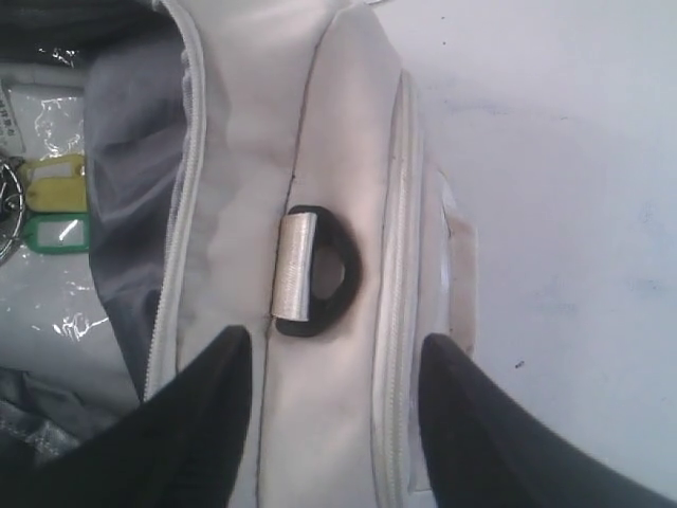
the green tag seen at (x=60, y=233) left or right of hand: left
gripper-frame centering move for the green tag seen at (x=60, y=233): 16.2 centimetres left, 3.9 centimetres down
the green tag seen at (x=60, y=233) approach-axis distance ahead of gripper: 19.3 centimetres
